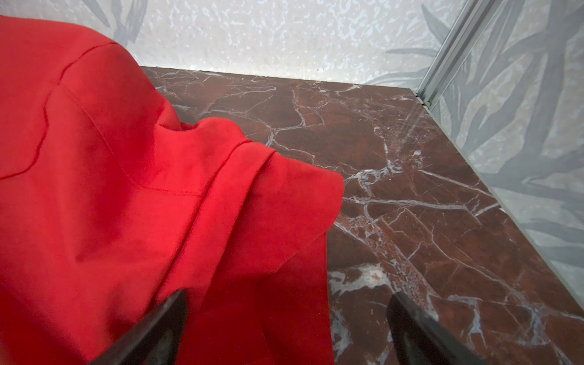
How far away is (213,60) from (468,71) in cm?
45.9

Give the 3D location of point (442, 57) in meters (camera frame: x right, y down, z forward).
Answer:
(0.292, -0.220, 0.380)

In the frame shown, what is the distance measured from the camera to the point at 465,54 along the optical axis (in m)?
0.36

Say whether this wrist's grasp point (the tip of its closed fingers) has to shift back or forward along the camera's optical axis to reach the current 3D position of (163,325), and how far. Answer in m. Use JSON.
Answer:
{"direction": "back", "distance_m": 0.017}

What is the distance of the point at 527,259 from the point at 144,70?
551mm

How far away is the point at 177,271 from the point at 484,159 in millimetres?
444

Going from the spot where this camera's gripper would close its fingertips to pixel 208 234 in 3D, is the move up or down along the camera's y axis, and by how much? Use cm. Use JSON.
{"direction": "up", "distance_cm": 2.8}

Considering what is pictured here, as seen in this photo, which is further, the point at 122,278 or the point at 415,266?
the point at 415,266

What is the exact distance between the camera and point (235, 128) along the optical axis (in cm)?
13.2

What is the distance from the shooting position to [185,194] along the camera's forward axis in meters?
0.10

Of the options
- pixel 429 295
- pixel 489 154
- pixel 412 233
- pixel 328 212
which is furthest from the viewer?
pixel 489 154

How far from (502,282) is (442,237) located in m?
0.05

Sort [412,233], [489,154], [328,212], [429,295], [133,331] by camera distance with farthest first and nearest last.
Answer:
[489,154] → [412,233] → [429,295] → [328,212] → [133,331]

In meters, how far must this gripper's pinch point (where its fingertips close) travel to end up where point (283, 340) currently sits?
0.06

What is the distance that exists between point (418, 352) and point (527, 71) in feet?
1.31

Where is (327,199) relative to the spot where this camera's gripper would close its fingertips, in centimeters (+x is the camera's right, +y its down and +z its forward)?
(2.8, -4.1, 3.6)

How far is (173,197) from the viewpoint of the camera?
103 millimetres

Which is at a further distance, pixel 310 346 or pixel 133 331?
pixel 310 346

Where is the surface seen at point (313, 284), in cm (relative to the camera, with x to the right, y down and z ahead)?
(2.3, 7.4, 16.1)

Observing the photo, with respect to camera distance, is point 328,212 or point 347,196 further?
point 347,196

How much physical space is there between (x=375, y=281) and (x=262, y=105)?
0.26 metres

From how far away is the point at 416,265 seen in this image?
0.594 feet

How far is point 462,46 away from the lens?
1.163ft

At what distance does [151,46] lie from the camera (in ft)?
1.22

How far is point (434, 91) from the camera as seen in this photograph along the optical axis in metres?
0.41

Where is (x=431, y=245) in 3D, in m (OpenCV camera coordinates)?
(0.139, 0.055, 0.195)

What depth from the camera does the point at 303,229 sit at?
0.13 m
